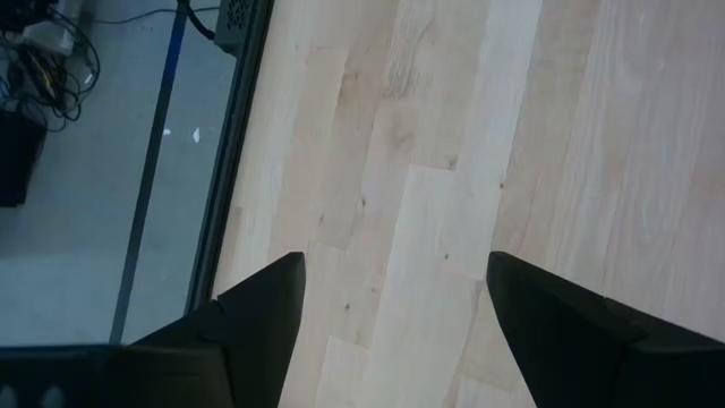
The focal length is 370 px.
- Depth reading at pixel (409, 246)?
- around 371 mm
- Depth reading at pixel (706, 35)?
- around 302 mm
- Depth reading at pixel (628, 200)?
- around 312 mm
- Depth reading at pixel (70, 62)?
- around 1843 mm
